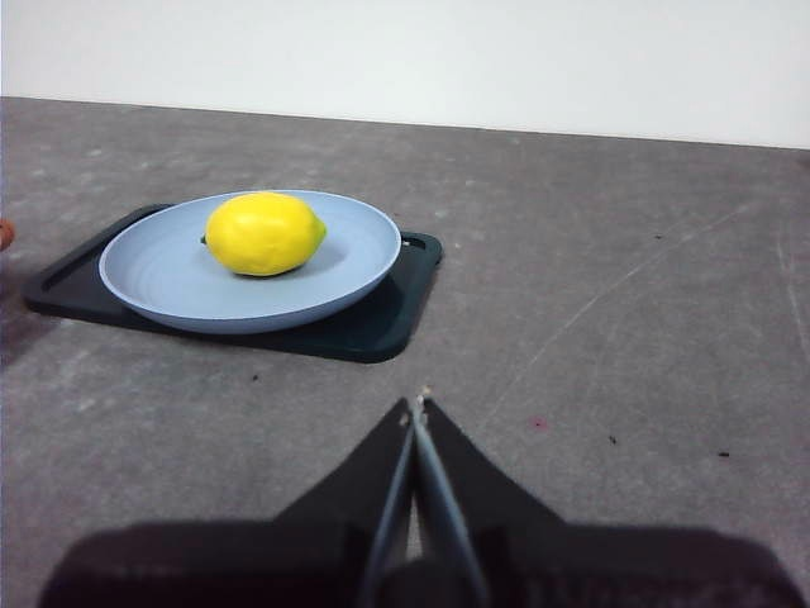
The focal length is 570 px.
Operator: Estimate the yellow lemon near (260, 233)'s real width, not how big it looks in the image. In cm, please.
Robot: 5.7 cm
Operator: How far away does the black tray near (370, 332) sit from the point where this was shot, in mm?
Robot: 362 mm
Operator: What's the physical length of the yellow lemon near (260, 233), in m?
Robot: 0.081 m
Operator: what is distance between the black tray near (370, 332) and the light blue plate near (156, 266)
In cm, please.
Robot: 17.3 cm
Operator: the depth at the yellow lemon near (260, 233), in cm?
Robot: 38.1 cm
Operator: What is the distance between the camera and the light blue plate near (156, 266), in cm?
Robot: 41.4 cm
